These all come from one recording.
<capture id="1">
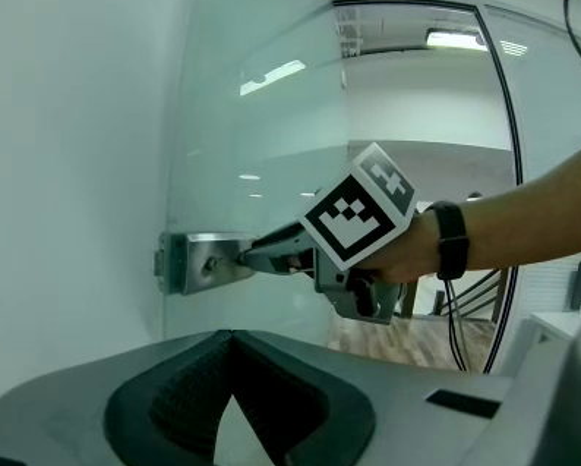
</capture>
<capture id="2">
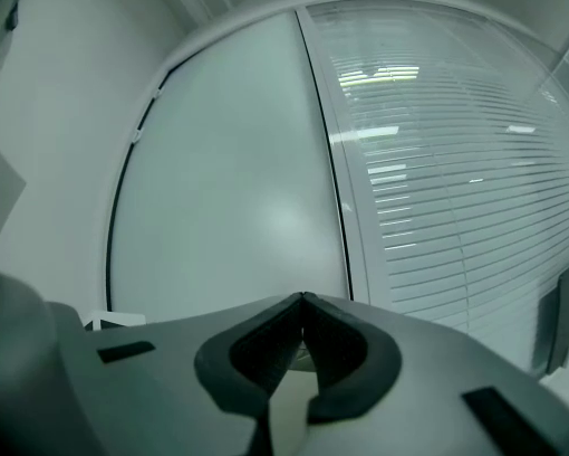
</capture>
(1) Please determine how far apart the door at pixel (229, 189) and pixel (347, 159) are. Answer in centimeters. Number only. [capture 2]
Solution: 26
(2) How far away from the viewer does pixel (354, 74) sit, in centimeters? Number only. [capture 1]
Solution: 273
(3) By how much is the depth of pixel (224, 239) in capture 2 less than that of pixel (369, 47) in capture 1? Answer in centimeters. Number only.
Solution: 220
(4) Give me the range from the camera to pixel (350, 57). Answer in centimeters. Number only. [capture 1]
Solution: 270
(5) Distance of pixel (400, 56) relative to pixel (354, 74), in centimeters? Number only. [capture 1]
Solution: 72
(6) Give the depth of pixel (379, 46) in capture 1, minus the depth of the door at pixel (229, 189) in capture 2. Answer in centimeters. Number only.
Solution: 215
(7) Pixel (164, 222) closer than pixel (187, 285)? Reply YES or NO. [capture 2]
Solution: NO.
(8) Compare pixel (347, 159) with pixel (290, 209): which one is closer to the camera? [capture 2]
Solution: pixel (347, 159)
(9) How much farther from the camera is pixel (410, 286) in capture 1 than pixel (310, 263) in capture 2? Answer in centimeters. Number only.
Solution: 241
